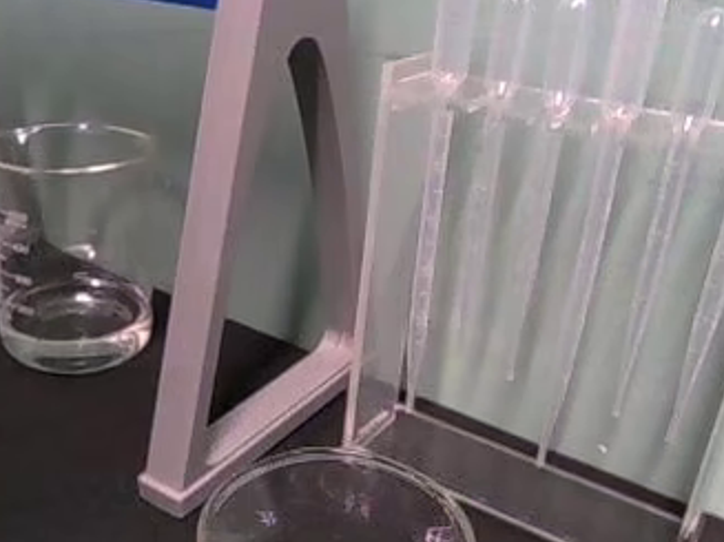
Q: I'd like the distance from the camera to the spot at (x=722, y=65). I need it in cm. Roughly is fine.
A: 30 cm.
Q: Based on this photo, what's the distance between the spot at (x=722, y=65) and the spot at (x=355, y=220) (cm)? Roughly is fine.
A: 18 cm.
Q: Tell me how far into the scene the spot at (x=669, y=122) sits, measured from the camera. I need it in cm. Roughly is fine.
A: 32 cm.
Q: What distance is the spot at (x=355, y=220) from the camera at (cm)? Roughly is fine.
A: 43 cm.
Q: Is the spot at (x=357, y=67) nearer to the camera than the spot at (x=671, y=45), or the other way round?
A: The spot at (x=671, y=45).
